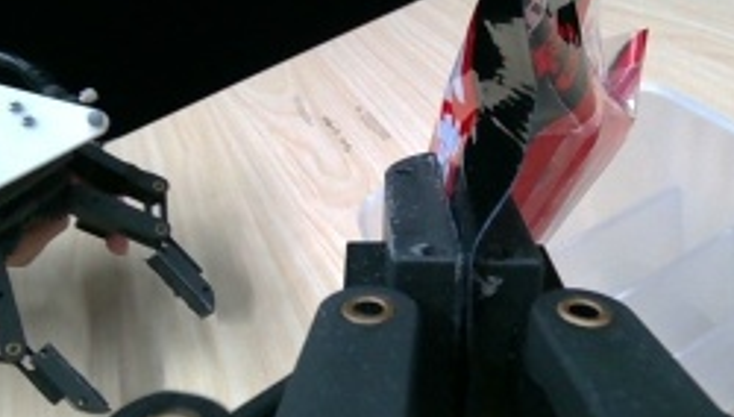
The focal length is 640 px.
- distant one of the point at (365, 374), the point at (206, 212): The point at (206, 212).
- the point at (89, 254) depth value: 42 centimetres.
- proximity winner the point at (24, 183) vs the point at (295, 101): The point at (24, 183).
- measured depth of the point at (709, 301): 24 centimetres.
- lens-to-point at (198, 63) distance: 107 centimetres.
- distance between the point at (198, 63) and the point at (709, 301): 97 centimetres.
- the point at (365, 374) ↔ the point at (206, 212) distance: 37 centimetres.
